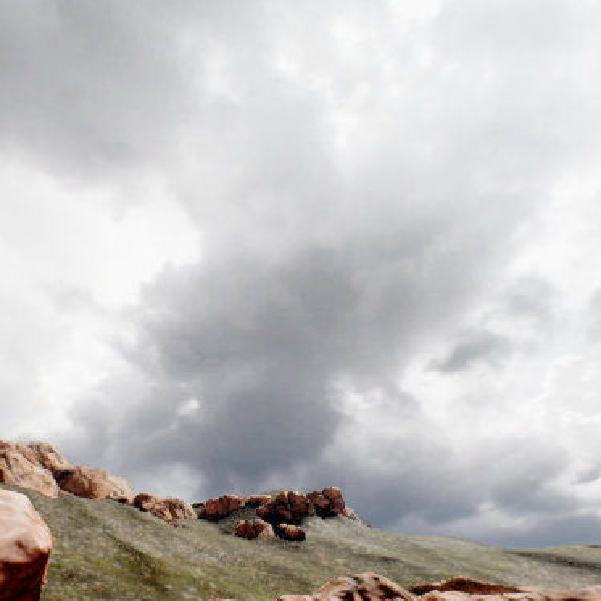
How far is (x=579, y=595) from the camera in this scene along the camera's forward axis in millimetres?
68817

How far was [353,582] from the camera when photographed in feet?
153

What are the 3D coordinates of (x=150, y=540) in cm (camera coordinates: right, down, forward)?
(-2152, 3480, 6747)

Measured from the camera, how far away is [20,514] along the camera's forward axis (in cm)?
1306

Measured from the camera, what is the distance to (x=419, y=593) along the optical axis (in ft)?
214

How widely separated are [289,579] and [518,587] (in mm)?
30212

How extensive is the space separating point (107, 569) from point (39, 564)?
162 feet

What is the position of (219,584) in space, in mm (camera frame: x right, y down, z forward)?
(-9550, 33671, 55386)

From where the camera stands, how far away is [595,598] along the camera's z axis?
224ft

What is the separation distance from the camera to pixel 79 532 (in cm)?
6270

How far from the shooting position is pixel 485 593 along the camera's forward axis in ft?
210

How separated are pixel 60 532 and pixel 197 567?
18635mm

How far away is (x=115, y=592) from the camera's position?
47.1 m

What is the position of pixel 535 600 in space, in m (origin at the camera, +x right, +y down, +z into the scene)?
(22.83, 29.92, 48.88)

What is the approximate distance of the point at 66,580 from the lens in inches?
1862

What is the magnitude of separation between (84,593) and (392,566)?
48.4 meters
